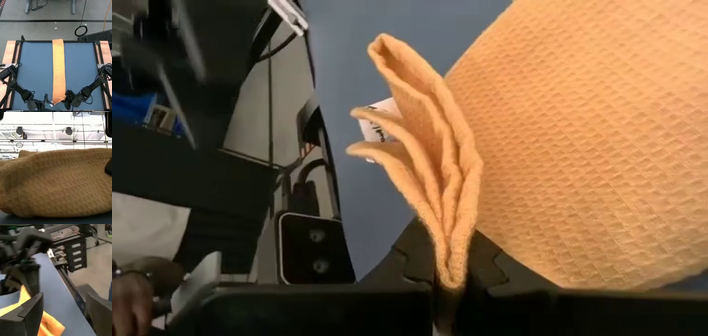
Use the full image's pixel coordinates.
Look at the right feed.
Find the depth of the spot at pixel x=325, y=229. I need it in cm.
About 17.9 cm from the camera.
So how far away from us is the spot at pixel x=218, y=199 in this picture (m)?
The depth is 1.999 m.
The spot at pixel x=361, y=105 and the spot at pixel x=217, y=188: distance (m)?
Around 2.187 m.
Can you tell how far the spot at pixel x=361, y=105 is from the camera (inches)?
I'd estimate 8.7 in.
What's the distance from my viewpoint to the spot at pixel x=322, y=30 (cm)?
Roughly 30.4 cm from the viewpoint.
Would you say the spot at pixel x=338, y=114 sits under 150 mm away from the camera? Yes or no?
No.
